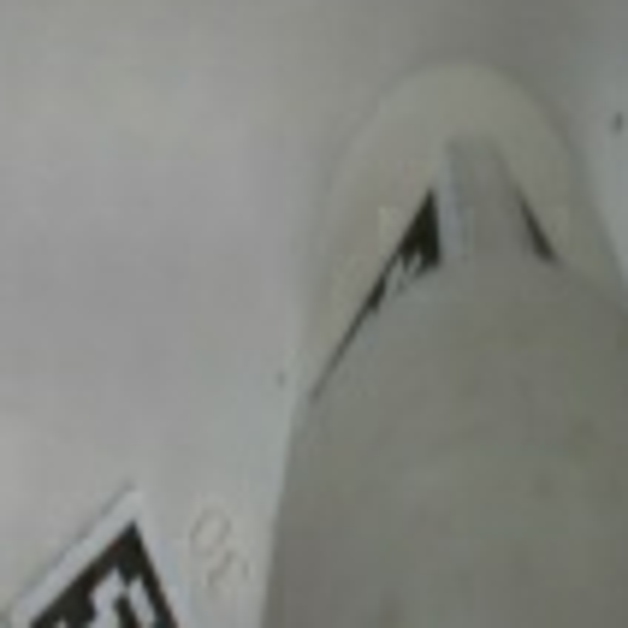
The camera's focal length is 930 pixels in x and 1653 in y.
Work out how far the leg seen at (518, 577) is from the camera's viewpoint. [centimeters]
~5 centimeters
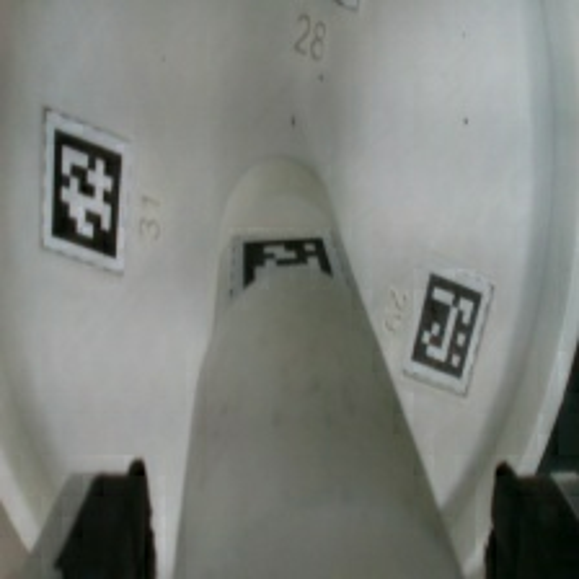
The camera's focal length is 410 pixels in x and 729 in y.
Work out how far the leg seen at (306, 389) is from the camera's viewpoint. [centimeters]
~6 centimeters
